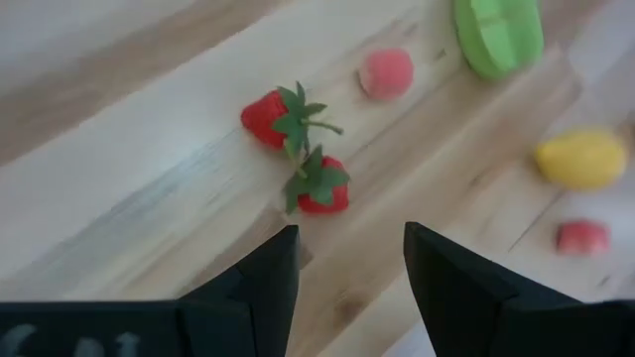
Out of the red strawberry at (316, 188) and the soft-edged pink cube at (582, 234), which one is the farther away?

The soft-edged pink cube, by depth.

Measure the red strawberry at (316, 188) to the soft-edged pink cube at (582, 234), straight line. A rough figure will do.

Around 20 cm.

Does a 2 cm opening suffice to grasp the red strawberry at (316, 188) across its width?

no

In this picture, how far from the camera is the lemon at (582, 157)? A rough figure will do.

About 21 cm from the camera.

